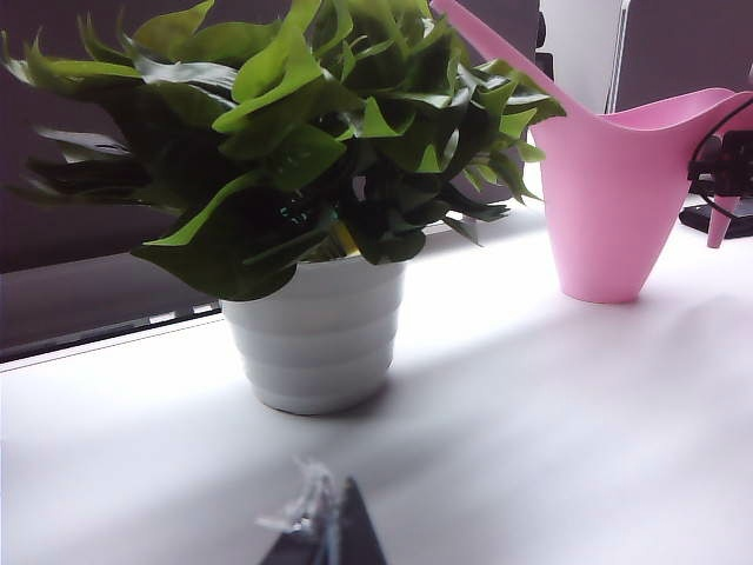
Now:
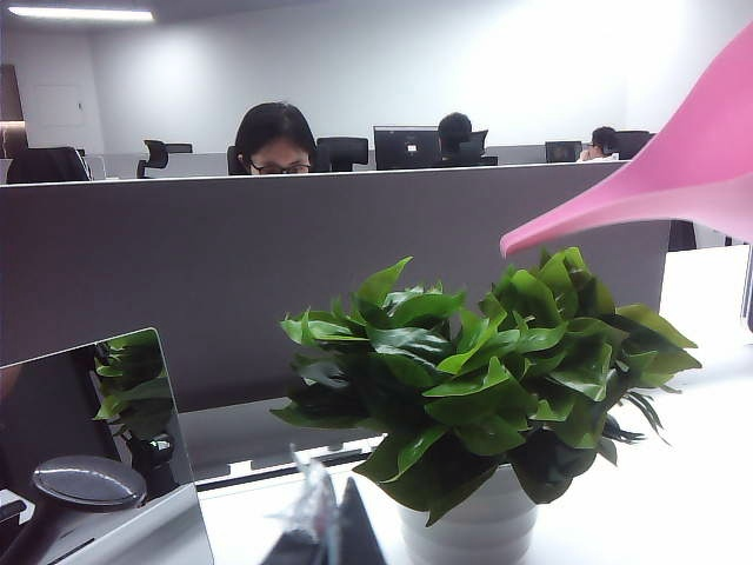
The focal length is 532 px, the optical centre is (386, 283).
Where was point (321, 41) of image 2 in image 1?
out of view
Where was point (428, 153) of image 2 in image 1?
hidden
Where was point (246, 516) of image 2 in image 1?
[51, 386]
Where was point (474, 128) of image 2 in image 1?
hidden
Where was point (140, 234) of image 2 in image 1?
out of view
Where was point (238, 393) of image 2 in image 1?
[40, 258]
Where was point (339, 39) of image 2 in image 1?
out of view
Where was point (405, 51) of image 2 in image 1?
out of view
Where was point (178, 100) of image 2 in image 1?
out of view
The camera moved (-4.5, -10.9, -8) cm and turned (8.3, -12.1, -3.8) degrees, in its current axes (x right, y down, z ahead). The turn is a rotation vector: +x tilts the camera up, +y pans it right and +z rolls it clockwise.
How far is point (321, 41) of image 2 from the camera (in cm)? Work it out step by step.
In image 1: out of view, so can't triangulate
Estimated depth: about 528.5 cm
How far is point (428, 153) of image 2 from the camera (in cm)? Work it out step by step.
In image 1: hidden, so can't triangulate
Estimated depth: about 403.0 cm
